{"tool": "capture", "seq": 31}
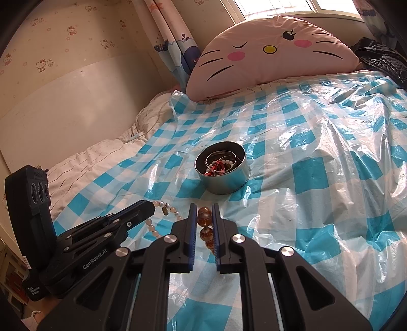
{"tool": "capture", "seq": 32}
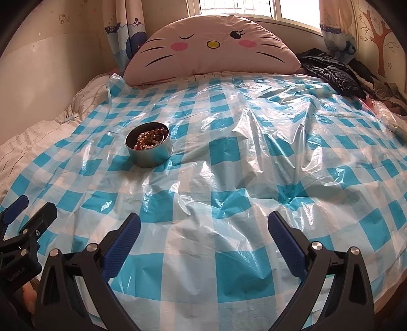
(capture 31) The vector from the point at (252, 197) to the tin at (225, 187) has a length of 5.1cm.
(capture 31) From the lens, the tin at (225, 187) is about 27.0cm away.
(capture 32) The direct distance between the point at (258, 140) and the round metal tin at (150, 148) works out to 20.5cm.
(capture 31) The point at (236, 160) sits 28.9cm from the camera.
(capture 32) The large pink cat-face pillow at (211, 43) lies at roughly 66.2cm from the camera.
